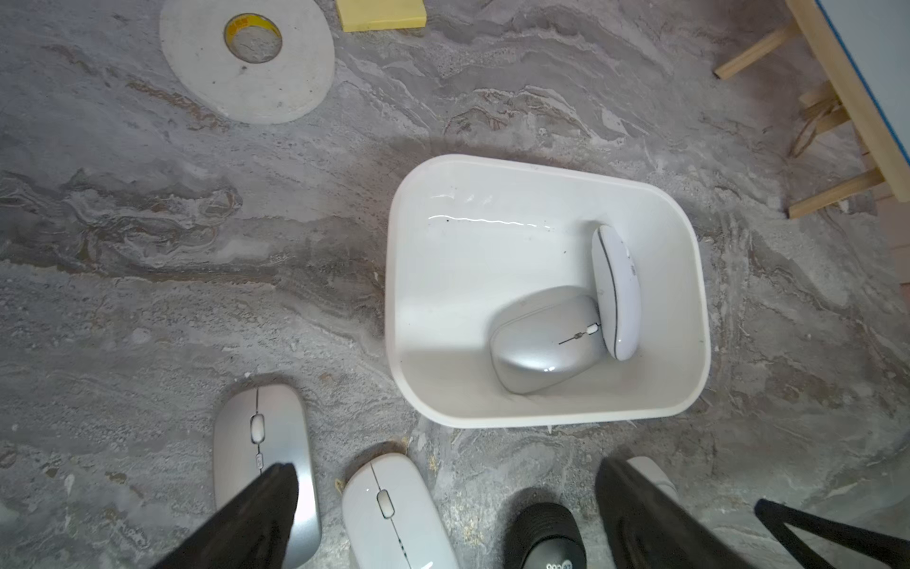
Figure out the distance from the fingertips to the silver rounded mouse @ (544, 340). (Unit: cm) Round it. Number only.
18
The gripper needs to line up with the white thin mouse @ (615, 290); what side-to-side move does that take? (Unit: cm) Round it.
right by 14
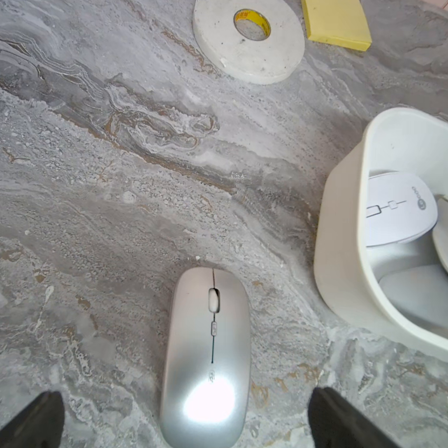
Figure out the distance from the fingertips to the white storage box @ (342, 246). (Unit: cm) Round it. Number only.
15
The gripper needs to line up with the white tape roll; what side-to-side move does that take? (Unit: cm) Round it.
right by 3
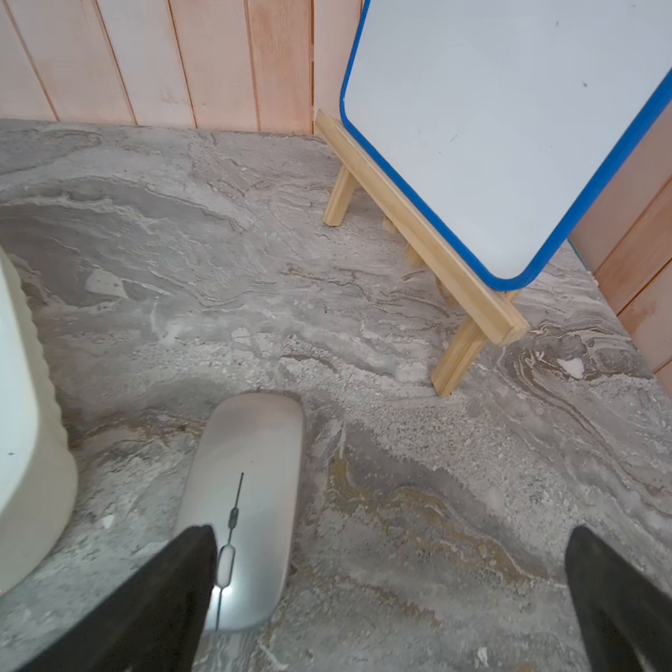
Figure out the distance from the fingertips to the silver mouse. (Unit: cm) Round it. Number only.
13
